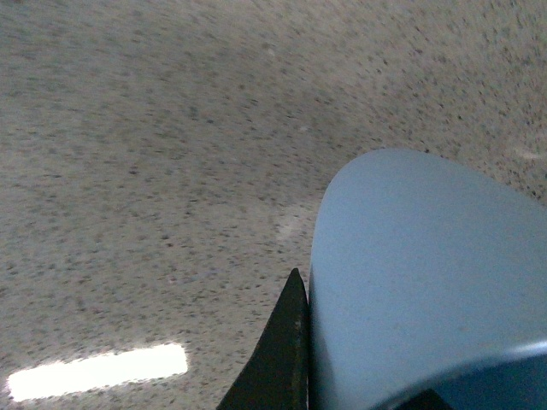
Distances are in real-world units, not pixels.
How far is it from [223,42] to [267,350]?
0.520ft

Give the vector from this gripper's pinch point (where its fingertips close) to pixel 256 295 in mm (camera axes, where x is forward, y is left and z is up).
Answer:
(86, 18, -26)

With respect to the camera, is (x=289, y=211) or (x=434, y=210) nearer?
(x=434, y=210)

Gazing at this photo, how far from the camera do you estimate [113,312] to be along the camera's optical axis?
185mm

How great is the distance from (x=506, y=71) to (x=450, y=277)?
17.6 cm

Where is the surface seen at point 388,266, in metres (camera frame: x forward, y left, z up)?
(0.068, -0.023, -0.011)

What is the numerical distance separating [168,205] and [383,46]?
0.463 ft

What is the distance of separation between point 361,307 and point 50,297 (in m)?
0.18

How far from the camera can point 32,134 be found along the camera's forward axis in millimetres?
175

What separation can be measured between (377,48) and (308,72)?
38 mm

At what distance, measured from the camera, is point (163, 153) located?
179 millimetres

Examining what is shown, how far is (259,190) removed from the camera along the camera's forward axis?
18.3 centimetres

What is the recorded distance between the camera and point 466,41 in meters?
0.18

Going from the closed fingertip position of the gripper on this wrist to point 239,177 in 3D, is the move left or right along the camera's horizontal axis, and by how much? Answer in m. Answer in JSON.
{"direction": "left", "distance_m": 0.027}

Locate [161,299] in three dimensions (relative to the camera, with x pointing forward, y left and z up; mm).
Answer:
(186, 61, -49)

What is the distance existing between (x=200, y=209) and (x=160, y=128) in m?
0.05

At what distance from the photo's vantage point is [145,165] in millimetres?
179

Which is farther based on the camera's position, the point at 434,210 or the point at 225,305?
the point at 225,305

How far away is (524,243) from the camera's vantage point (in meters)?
0.06

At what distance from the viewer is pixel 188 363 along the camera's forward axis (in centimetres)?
18.9

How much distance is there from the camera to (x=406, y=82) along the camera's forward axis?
180 mm

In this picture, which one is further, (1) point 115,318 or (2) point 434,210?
(1) point 115,318

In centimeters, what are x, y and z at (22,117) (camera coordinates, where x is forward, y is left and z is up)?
(17.4, 12.9, 4.8)

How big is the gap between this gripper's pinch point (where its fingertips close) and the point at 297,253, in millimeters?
85

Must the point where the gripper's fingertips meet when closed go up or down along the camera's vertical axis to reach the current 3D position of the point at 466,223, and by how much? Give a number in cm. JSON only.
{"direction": "up", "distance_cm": 1.9}
